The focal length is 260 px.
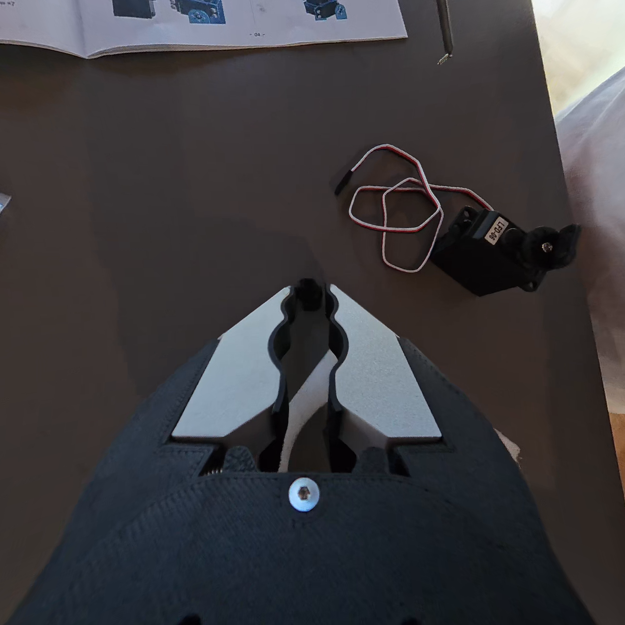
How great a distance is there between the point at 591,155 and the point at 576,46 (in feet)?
7.923

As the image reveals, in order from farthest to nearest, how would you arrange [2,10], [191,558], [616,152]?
[616,152] > [2,10] > [191,558]

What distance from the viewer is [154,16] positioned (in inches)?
6.47

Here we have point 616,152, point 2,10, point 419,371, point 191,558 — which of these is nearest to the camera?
point 191,558

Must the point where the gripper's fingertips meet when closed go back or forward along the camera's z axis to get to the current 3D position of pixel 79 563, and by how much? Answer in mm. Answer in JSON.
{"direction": "back", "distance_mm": 108}

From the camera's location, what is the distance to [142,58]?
16.3 cm

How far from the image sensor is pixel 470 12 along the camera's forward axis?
0.194 m

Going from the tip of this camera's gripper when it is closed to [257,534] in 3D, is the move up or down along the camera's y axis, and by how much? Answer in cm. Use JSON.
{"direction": "down", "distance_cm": 5.3}

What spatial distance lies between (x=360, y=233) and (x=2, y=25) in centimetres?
23.1

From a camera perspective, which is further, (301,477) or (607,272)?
(607,272)

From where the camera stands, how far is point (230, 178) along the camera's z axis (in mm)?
161

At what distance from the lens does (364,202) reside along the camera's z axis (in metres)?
0.167

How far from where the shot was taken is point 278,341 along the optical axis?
0.100m

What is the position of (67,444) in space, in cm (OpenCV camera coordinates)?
(-12.6, 6.8, 13.5)

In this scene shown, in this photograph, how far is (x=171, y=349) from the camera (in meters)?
0.146

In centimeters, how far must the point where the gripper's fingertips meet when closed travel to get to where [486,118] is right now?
17.6

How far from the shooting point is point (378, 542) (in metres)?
0.044

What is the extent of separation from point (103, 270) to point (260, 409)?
0.137 metres

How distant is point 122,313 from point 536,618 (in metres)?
0.179

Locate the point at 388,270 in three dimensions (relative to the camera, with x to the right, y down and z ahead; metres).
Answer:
(0.047, -0.026, 0.164)

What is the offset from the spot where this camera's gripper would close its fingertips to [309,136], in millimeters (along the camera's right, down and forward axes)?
(-1, -99, 16)

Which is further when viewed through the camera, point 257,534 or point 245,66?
point 245,66

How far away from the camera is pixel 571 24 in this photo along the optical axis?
5.157 ft

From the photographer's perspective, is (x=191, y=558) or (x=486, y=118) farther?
(x=486, y=118)

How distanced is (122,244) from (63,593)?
0.153 meters

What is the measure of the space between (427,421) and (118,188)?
0.193 metres

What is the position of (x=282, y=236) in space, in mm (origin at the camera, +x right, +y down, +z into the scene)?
(-18, -46, 160)
